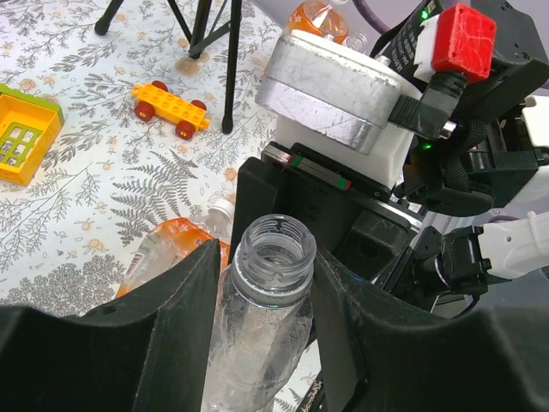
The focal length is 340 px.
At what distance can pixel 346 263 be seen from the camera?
0.502 ft

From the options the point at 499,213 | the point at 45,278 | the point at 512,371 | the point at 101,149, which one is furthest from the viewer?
the point at 499,213

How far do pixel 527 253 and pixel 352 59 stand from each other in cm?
41.2

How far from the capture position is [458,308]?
0.566 metres

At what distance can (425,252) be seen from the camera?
57.8 cm

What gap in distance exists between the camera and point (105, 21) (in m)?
0.511

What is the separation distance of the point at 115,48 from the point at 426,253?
618 mm

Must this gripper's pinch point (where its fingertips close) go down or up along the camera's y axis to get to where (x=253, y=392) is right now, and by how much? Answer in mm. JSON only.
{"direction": "down", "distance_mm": 62}

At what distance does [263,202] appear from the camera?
0.153 metres

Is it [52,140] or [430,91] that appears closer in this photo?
[430,91]

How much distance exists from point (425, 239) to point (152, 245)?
1.520 ft

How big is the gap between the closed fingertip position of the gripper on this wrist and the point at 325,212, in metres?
0.033

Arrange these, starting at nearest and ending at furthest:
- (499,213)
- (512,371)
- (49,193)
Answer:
(512,371) < (49,193) < (499,213)

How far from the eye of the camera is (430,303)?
1.783 feet

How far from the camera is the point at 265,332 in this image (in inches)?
5.15

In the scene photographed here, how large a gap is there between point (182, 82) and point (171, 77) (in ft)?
0.059

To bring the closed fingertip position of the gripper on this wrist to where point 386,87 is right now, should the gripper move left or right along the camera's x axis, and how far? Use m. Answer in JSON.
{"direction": "right", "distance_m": 0.034}

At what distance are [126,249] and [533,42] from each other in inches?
16.61

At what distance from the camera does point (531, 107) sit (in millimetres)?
225

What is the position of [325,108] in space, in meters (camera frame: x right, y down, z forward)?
(0.017, -0.030, 0.100)

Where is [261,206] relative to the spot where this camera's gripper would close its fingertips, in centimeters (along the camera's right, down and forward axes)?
(-0.2, -1.9, 0.6)

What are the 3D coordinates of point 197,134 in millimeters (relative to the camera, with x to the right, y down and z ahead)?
(-109, -116, 524)

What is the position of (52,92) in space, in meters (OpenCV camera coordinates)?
(-0.303, -0.164, 0.468)

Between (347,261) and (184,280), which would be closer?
(184,280)

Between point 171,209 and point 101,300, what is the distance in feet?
0.471

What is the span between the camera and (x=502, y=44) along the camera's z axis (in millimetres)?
143
